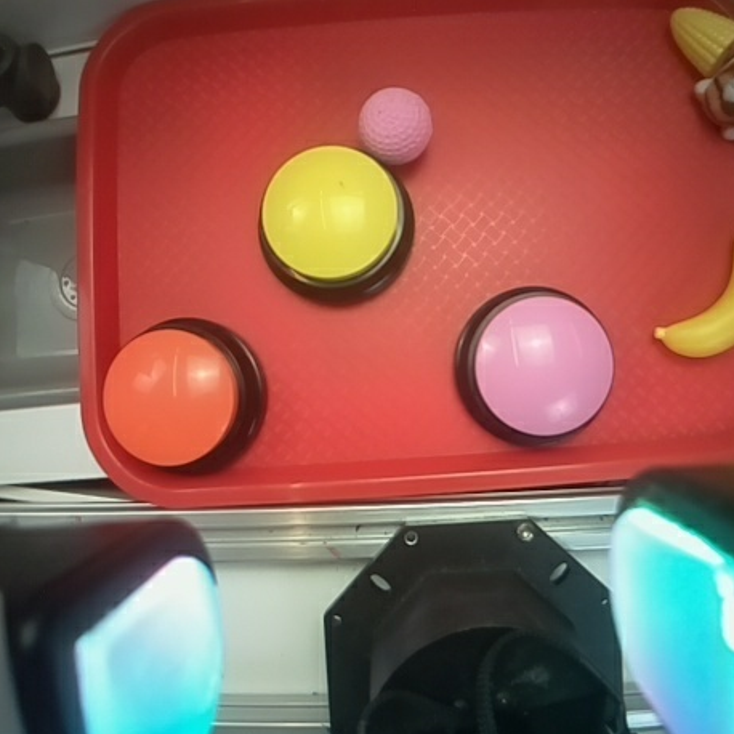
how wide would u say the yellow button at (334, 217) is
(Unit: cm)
7.3 cm.
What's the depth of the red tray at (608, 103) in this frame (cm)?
31.3 cm.
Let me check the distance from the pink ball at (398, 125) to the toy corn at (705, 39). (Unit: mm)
190 mm.
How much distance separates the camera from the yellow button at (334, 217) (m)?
0.271 m.
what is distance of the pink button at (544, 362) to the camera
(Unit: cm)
27.2 cm.
